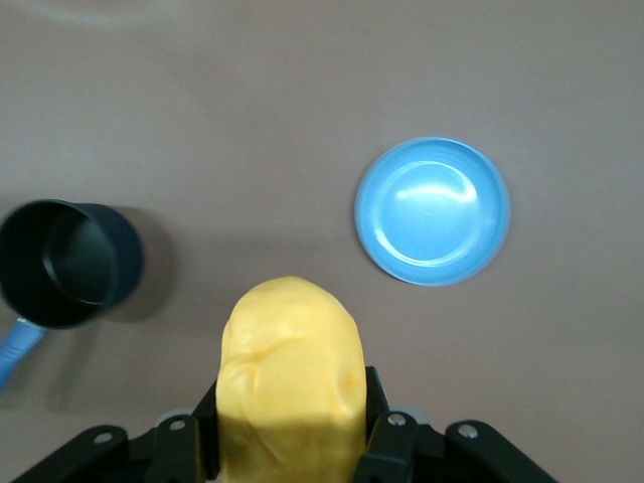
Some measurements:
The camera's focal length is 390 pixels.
The estimated depth of the surface at (145,294) from the camera is five hundred eighty-two millimetres.
From where the picture was taken, the surface at (399,468) is about eighty-six millimetres away.
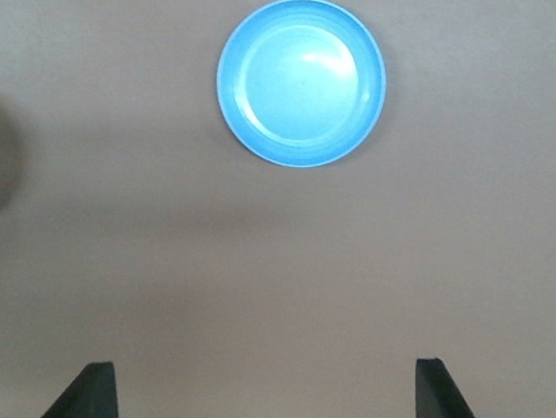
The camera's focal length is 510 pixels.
The estimated depth of the surface at (63,82) from the camera is six hundred thirty-nine millimetres.
From where the picture was taken, the surface at (149,331) is about seven hundred eighteen millimetres away.
